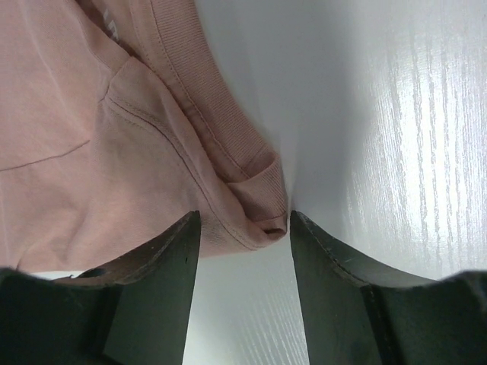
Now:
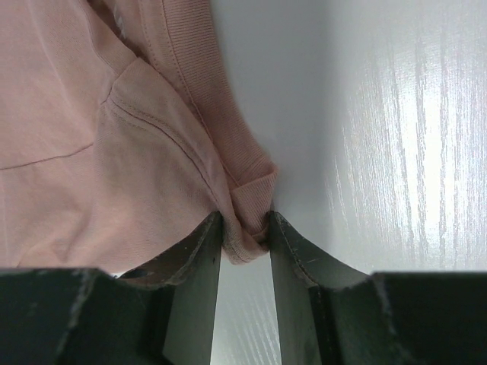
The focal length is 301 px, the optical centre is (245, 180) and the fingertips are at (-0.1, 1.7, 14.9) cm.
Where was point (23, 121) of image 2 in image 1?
[19, 123]
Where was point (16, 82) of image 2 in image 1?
[11, 85]
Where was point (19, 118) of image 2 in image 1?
[14, 120]
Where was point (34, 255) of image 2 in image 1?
[34, 253]
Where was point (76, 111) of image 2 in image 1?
[70, 111]
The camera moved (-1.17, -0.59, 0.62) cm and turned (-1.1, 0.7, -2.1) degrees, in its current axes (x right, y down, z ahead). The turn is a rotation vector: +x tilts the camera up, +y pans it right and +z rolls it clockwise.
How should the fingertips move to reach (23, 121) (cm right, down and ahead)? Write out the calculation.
Same point in image 1: (19, 123)
Lens distortion: too large to triangulate
Depth ≈ 17.1 cm
Right of the camera = (x - centre x) × depth / focal length = (23 - 245) × 17.1 / 301 = -12.6 cm
Down from the camera = (y - centre y) × depth / focal length = (121 - 180) × 17.1 / 301 = -3.4 cm
From the fingertips = (right, down, depth) - fingertips = (-12.6, -3.4, 17.1) - (-0.1, 1.7, 14.9) = (-12.5, -5.1, 2.2) cm
Between the fingers? no
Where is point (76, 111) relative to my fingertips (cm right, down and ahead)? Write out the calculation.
Same point in image 1: (70, 111)
Lens distortion: too large to triangulate
Depth ≈ 15.8 cm
Right of the camera = (x - centre x) × depth / focal length = (76 - 245) × 15.8 / 301 = -8.9 cm
Down from the camera = (y - centre y) × depth / focal length = (111 - 180) × 15.8 / 301 = -3.6 cm
From the fingertips = (right, down, depth) - fingertips = (-8.9, -3.6, 15.8) - (-0.1, 1.7, 14.9) = (-8.8, -5.3, 0.9) cm
Between the fingers? no
